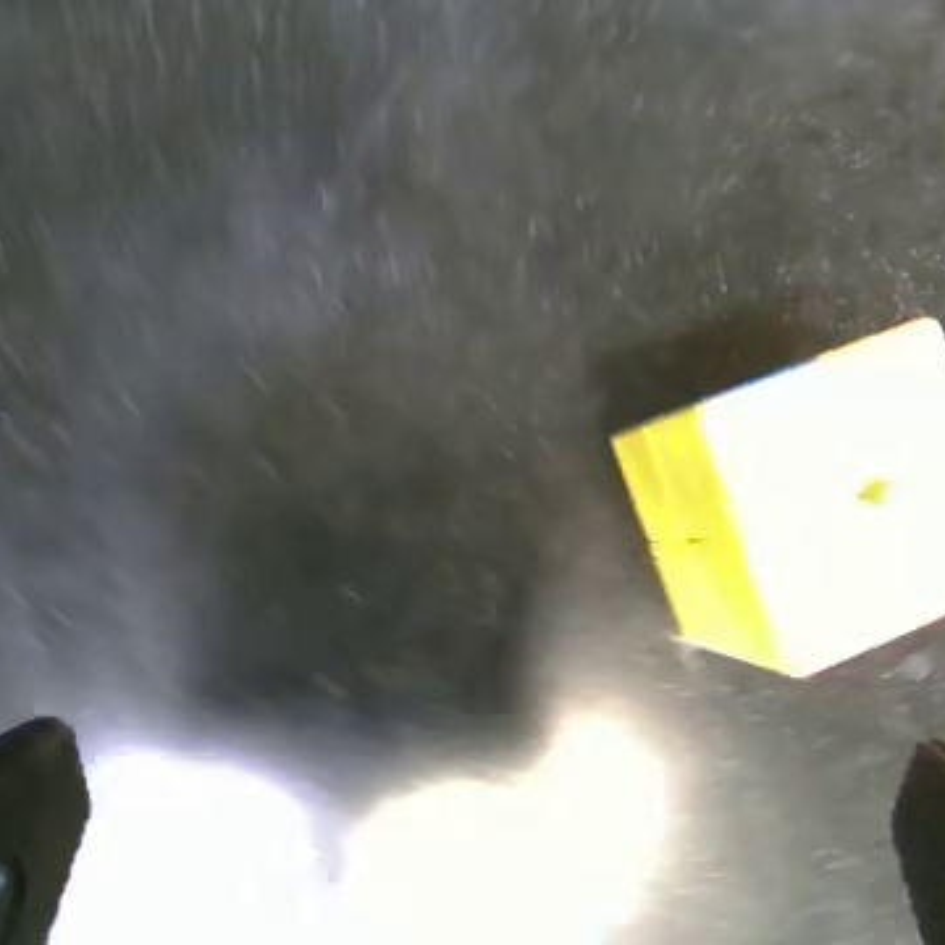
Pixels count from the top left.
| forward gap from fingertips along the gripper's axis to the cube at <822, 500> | 6 cm |
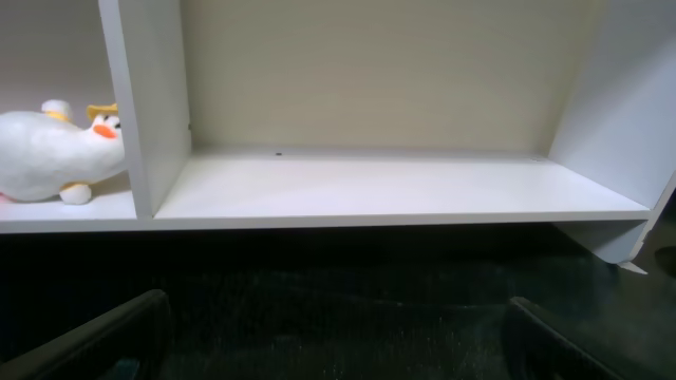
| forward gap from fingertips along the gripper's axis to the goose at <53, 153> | 18 cm |
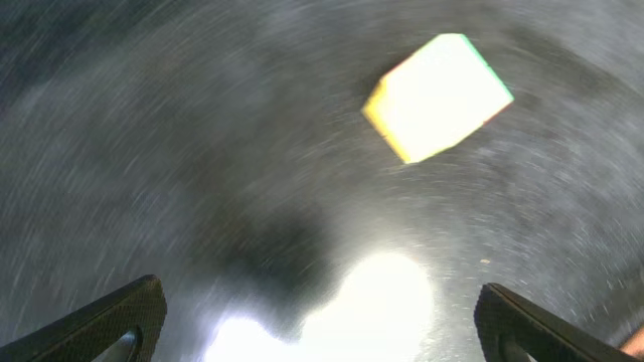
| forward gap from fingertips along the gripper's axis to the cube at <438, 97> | 12 cm |
